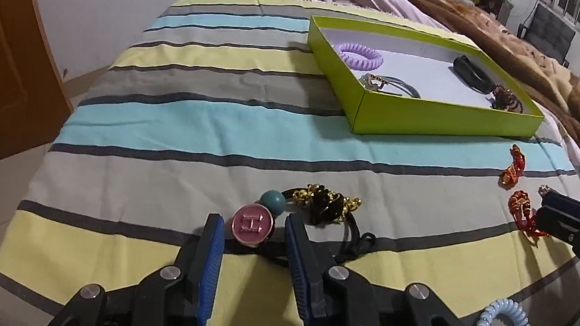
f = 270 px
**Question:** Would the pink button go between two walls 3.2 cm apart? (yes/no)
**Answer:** Yes

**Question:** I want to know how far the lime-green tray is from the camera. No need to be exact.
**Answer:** 16 cm

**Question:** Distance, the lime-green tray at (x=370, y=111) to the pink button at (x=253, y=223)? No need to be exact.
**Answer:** 10 cm

